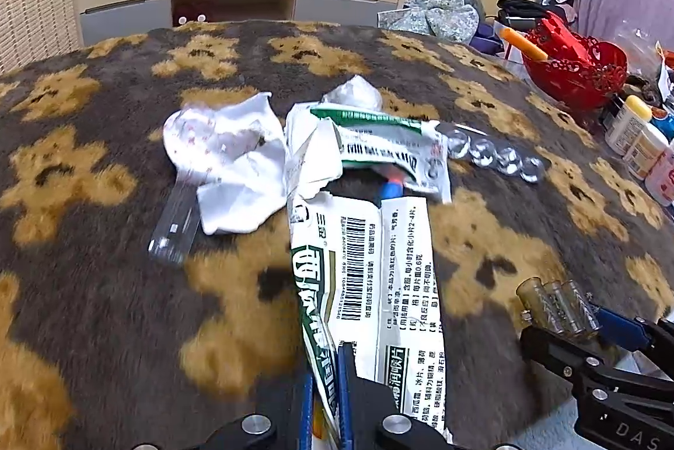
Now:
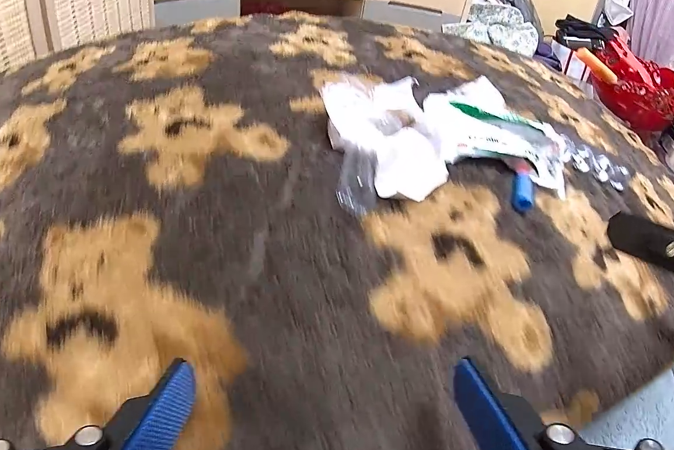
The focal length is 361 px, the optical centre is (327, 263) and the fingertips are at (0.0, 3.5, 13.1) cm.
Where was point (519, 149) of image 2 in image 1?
[388, 154]
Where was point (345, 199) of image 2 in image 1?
[155, 248]
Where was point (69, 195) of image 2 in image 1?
out of view
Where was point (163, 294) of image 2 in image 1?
[18, 352]
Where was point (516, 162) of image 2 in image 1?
[386, 169]
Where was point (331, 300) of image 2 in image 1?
[146, 355]
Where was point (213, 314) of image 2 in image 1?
[51, 371]
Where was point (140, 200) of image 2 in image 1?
[8, 259]
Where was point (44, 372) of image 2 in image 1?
out of view
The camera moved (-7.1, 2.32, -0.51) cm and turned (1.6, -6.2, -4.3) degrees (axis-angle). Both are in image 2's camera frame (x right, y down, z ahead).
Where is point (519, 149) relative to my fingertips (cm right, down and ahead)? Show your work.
Match in image 1: (388, 154)
Lens distortion: too large to triangulate
Estimated depth ≈ 23.0 cm
Right of the camera ≈ 14.2 cm
Down from the camera ≈ -8.5 cm
From the fingertips = (right, down, depth) - fingertips = (14.2, -8.5, 23.0) - (0.0, 3.5, 13.1) = (14.2, -12.0, 9.9) cm
Between the fingers? no
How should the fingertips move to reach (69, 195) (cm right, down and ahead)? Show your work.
Match in image 1: out of view, so can't triangulate
Estimated depth ≈ 17.5 cm
Right of the camera ≈ -15.7 cm
Down from the camera ≈ -4.2 cm
From the fingertips = (right, down, depth) - fingertips = (-15.7, -4.2, 17.5) - (0.0, 3.5, 13.1) = (-15.7, -7.7, 4.4) cm
Between the fingers? no
